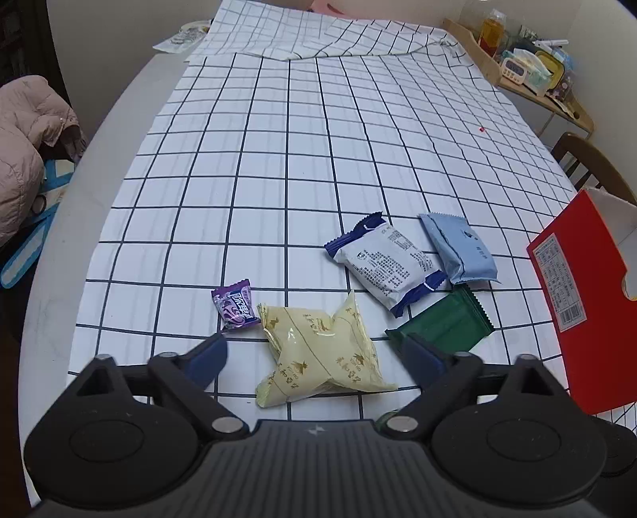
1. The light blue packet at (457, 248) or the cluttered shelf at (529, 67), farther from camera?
Comparing the light blue packet at (457, 248) with the cluttered shelf at (529, 67), the object at greater depth is the cluttered shelf.
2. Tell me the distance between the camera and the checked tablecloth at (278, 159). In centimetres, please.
The camera is separated from the checked tablecloth at (278, 159) by 29.1 centimeters.
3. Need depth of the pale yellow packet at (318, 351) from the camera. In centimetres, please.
In this image, the depth of the pale yellow packet at (318, 351) is roughly 16.0 centimeters.
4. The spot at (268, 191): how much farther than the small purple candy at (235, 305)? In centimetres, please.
The depth gap between the small purple candy at (235, 305) and the farther spot at (268, 191) is 7.0 centimeters.
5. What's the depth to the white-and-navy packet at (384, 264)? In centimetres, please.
In this image, the depth of the white-and-navy packet at (384, 264) is roughly 22.4 centimeters.
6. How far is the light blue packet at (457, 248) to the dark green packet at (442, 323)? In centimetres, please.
From the light blue packet at (457, 248) to the dark green packet at (442, 323) it is 7.1 centimeters.
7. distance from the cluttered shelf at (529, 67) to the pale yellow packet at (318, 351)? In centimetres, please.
distance from the cluttered shelf at (529, 67) to the pale yellow packet at (318, 351) is roughly 99.7 centimeters
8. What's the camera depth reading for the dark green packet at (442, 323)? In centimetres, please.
The dark green packet at (442, 323) sits 21.3 centimeters from the camera.
